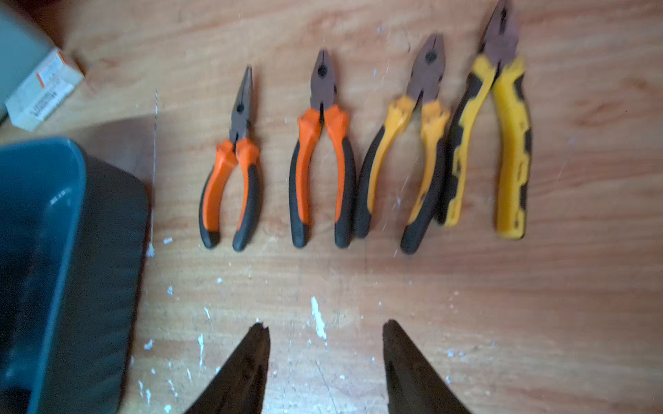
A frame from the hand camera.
The surface at x=126, y=125 lies at roughly 269 mm from the camera.
Seen from the camera, the surface at x=510, y=42 lies at a depth of 176 mm.
Going straight from the surface at x=484, y=49 to the surface at x=152, y=104 covers 335 mm.
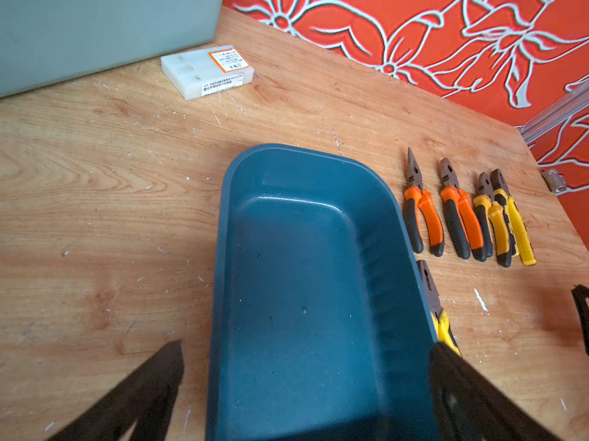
The surface at x=16, y=132 lies at roughly 207 mm from the camera.
Seen from the camera, the surface at x=558, y=150 lies at a depth of 601 mm.
Going straight from the surface at x=135, y=152 to the surface at x=16, y=132 covers 83 mm.
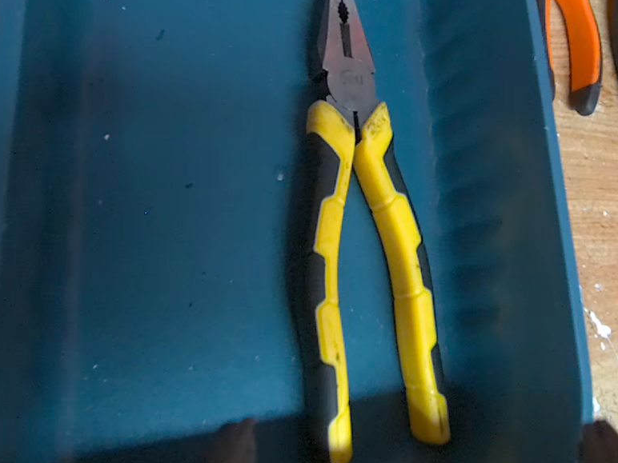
The surface at x=191, y=403 lies at roughly 189 mm from the camera.
Seen from the camera, the surface at x=139, y=297 lies at a depth of 187 mm.
Going straight from the surface at x=239, y=268 to the surface at x=207, y=13 covers 90 mm.
